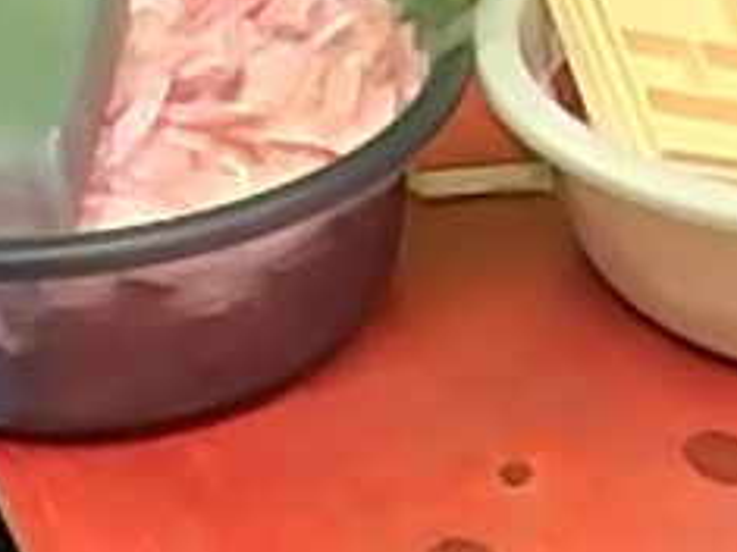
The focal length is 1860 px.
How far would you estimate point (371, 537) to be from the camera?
0.607 metres

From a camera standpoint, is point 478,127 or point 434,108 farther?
point 478,127

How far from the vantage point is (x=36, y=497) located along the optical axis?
2.098ft

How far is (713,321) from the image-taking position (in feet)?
2.045

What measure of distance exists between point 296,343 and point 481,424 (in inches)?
2.73

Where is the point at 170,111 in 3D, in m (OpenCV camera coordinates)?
(-0.070, -0.059, 0.681)

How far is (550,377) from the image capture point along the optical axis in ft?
2.165

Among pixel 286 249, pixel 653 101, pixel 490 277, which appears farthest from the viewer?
pixel 490 277

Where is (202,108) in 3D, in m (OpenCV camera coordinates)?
(-0.060, -0.061, 0.690)

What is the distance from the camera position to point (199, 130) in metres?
0.683

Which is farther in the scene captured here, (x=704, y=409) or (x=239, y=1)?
(x=239, y=1)

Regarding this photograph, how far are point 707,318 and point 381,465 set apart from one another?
4.77 inches

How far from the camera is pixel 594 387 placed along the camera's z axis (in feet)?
2.150

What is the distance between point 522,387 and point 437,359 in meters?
0.040

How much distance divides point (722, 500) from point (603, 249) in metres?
0.097

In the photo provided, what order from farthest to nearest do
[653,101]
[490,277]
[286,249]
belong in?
[490,277] → [653,101] → [286,249]

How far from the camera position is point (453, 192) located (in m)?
0.773

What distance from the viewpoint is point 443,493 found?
616 millimetres

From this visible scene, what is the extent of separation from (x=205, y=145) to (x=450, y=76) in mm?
98

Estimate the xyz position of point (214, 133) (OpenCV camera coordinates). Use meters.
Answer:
(-0.055, -0.052, 0.683)

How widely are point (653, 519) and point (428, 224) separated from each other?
0.219 metres

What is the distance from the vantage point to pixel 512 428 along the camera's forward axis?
636 mm

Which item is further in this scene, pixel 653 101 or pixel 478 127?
pixel 478 127
